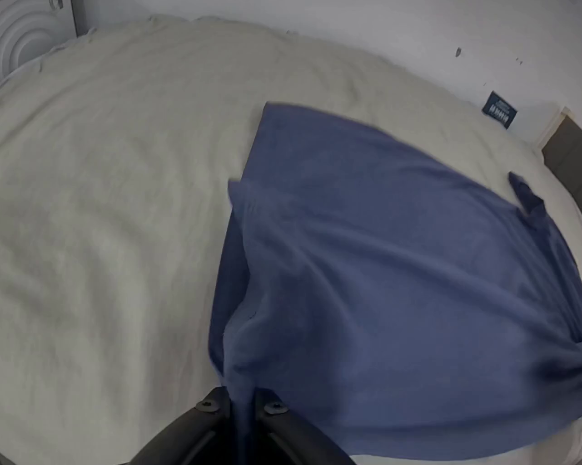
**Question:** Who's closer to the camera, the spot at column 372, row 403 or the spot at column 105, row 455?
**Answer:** The spot at column 105, row 455, I think.

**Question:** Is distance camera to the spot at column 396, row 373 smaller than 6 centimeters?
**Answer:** no

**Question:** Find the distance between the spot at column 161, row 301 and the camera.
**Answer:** It's about 12.8 centimeters away.

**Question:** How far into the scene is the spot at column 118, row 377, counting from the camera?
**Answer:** Around 9.6 centimeters.

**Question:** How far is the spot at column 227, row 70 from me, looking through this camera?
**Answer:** 33.5 centimeters, roughly.

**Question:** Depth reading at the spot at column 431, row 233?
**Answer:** Depth: 21.7 centimeters.

